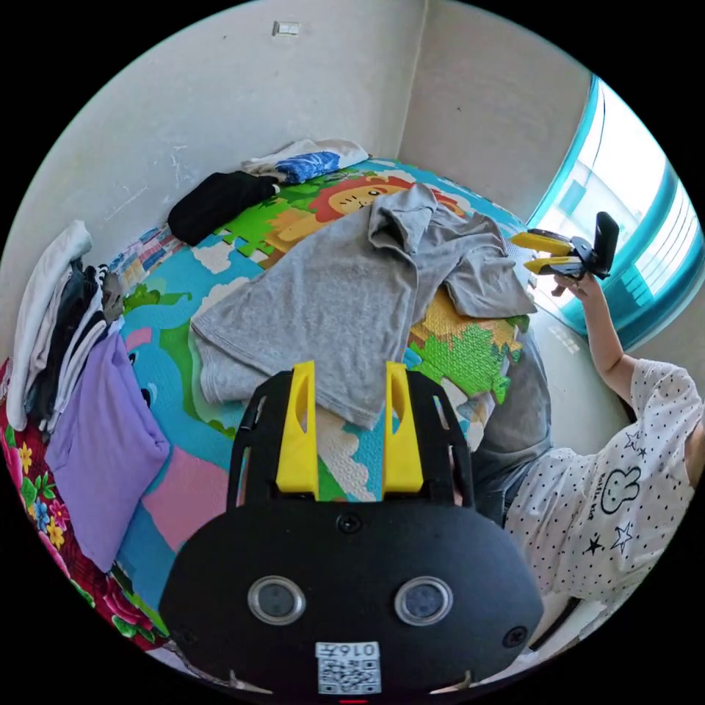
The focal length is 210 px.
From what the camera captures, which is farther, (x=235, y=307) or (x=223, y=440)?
(x=235, y=307)

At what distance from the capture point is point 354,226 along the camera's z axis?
0.381 metres

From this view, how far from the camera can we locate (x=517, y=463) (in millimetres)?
375

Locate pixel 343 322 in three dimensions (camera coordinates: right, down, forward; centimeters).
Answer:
(-1.9, -5.0, 28.1)

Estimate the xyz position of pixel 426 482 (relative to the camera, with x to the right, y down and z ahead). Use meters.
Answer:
(0.024, 0.042, 0.061)

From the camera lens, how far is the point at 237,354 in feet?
0.835

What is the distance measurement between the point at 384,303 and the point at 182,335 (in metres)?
0.329

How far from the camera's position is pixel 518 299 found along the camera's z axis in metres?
0.315

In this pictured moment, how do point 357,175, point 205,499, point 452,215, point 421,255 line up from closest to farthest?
1. point 205,499
2. point 421,255
3. point 452,215
4. point 357,175

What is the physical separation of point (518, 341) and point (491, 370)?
0.094 meters

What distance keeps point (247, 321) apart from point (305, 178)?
1.798ft

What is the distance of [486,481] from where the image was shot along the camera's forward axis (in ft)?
1.318

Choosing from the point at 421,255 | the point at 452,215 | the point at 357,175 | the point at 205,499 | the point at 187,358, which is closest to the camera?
the point at 205,499

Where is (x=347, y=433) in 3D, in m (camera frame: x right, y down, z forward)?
(-0.011, 0.082, 0.219)

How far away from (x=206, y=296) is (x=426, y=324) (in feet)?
1.213

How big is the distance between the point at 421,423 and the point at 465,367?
0.722ft

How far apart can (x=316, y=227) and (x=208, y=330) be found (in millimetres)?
296

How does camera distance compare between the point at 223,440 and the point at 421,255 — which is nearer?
the point at 223,440

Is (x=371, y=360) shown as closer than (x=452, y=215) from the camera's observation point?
Yes

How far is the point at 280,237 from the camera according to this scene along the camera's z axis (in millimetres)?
364

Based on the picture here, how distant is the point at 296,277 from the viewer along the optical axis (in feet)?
1.027

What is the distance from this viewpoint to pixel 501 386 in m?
0.255

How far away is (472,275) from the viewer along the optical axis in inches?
13.43
